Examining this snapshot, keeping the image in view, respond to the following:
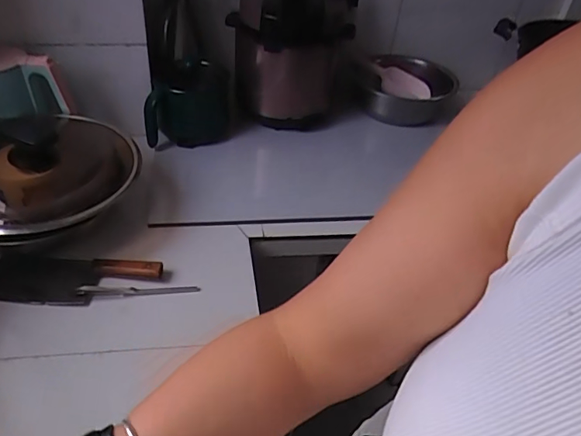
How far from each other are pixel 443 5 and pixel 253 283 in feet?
2.71

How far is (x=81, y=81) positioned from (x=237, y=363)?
96.9 cm

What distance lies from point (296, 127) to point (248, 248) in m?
0.38

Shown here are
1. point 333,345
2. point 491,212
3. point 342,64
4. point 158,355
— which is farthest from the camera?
point 342,64

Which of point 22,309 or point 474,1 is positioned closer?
point 22,309

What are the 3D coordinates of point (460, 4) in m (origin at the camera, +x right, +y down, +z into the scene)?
(0.396, -0.502, 1.146)

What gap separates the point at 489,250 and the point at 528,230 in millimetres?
21

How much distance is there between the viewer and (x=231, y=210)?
1.14 meters

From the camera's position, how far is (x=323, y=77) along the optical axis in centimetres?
111.8

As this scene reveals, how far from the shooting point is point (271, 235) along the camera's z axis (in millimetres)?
878

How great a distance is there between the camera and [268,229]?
2.893 ft

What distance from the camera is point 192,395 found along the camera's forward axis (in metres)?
0.31

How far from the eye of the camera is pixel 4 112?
86.6 centimetres

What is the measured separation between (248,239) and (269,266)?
0.295 ft

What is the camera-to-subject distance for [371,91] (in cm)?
115.7

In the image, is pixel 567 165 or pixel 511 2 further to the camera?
pixel 511 2

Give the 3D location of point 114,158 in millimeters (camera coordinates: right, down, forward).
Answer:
(-322, -108, 840)

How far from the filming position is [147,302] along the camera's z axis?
0.73 m

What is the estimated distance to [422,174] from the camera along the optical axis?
26.8cm

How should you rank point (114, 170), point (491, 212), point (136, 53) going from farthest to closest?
point (136, 53), point (114, 170), point (491, 212)

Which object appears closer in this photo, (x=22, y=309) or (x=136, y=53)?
(x=22, y=309)

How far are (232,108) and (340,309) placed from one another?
871 mm

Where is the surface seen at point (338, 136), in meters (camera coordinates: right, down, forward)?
(0.112, -0.194, 1.135)
